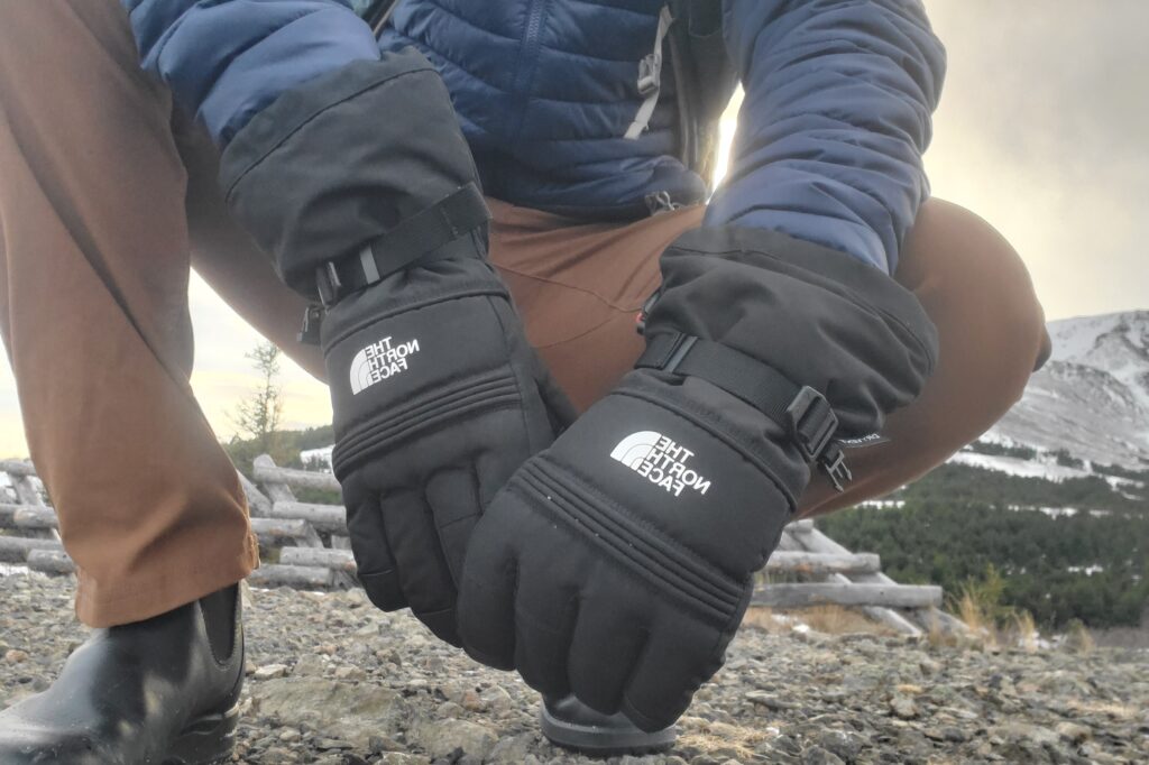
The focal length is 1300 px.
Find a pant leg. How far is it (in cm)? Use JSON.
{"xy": [934, 265], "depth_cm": 87.8}
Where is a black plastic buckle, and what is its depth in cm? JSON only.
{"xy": [811, 422], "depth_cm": 67.9}
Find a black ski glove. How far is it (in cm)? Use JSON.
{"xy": [400, 315], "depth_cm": 72.4}
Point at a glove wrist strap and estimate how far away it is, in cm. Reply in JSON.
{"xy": [759, 394], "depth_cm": 68.0}
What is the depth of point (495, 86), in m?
0.922
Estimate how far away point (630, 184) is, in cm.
98.8
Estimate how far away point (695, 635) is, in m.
0.668
